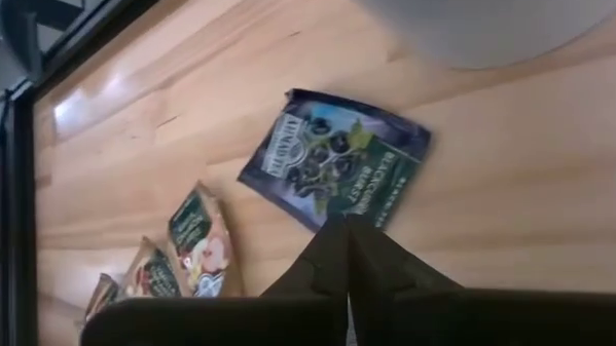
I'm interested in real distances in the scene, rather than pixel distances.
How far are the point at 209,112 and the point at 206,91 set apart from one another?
0.045ft

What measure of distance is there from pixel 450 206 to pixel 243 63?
0.449 feet

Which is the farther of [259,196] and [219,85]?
[219,85]

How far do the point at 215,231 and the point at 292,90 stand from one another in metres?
0.10

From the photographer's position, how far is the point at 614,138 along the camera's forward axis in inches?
3.78

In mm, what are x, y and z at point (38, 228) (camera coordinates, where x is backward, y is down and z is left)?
(-393, 65, 316)

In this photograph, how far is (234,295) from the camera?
0.606 ft

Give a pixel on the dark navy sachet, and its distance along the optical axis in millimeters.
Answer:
(335,160), 148 millimeters

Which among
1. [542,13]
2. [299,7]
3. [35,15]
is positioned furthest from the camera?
[35,15]

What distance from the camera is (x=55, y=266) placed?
0.36 meters

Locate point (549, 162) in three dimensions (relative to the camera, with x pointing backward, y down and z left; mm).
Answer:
(-105, -3, -78)

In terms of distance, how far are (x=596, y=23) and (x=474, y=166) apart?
0.06m

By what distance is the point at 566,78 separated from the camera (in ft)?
0.34

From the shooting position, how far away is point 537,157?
0.11 metres

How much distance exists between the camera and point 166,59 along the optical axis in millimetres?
240

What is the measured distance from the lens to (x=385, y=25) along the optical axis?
14.0 centimetres

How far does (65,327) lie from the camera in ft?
1.11

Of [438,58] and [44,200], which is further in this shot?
[44,200]
